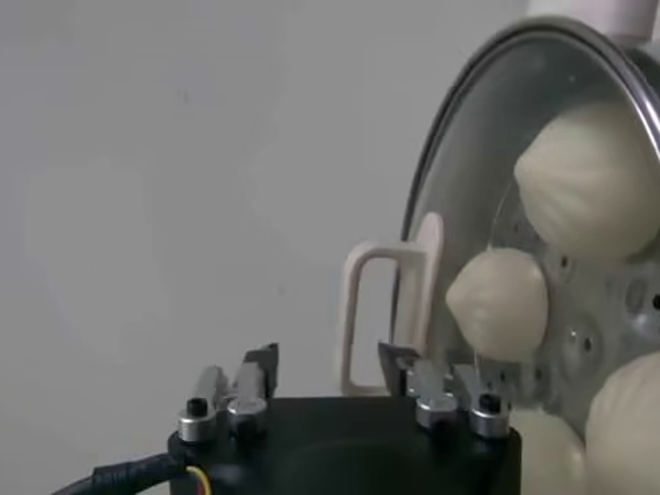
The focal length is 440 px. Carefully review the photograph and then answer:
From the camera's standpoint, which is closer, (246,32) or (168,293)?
(246,32)

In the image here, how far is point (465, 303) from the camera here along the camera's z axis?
29.5cm

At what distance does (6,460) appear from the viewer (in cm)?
57.1

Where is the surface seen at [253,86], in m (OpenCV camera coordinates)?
(-0.091, -0.189, 0.522)

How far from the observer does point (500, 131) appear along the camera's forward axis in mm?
277

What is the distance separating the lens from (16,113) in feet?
1.697

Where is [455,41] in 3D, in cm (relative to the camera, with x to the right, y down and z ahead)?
(14.6, -24.1, 53.0)

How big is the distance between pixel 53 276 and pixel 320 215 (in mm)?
351

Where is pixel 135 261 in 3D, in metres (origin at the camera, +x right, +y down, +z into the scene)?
(-0.248, 0.018, 0.547)

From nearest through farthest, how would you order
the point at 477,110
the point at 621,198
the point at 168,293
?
1. the point at 621,198
2. the point at 477,110
3. the point at 168,293

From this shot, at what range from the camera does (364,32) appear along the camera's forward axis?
1.715 ft

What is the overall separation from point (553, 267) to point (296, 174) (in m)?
0.338

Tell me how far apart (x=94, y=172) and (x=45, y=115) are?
9.0 cm

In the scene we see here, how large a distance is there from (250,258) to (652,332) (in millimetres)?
426

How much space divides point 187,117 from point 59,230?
21.8 cm

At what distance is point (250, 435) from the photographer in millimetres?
147

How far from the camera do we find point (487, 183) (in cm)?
30.5

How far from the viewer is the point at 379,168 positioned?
54.6cm

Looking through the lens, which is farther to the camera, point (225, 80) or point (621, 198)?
point (225, 80)

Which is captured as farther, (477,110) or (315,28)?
(315,28)

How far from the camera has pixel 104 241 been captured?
0.543m

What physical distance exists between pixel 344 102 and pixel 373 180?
0.322 feet

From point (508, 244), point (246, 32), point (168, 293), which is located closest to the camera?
point (508, 244)
